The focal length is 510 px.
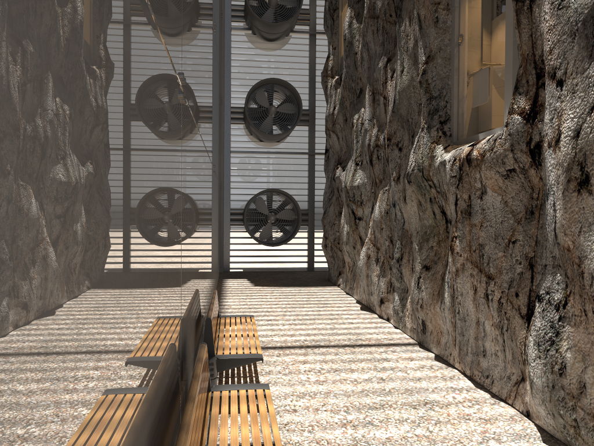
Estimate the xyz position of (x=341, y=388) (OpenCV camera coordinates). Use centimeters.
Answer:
(44, 166, 515)

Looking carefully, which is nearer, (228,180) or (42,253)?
(42,253)

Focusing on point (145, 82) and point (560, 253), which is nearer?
point (145, 82)

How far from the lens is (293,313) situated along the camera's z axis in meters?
8.99

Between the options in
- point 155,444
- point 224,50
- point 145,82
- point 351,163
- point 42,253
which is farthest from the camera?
point 224,50

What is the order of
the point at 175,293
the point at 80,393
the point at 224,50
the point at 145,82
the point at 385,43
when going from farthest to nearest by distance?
the point at 224,50 > the point at 385,43 > the point at 175,293 > the point at 145,82 > the point at 80,393

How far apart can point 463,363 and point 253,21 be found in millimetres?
11871

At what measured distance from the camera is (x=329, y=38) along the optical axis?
45.1 ft

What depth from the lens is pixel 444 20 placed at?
248 inches

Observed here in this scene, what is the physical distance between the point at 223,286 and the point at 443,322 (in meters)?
7.02

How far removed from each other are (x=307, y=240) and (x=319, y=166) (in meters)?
2.31

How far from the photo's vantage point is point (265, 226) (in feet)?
48.3

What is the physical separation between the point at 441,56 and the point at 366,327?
407 centimetres

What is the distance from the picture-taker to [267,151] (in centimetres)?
1538

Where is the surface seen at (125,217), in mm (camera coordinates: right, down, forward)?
(-511, -16, 1534)

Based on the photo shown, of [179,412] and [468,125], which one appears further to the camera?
[468,125]

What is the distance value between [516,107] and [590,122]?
1.14m

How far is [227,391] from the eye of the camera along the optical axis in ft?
12.4

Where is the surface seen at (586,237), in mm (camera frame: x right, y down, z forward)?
(1981, 101, 3523)

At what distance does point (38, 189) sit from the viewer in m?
0.84

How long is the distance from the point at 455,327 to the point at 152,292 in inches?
175

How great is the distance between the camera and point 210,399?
365 cm

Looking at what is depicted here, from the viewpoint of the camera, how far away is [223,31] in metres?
15.2
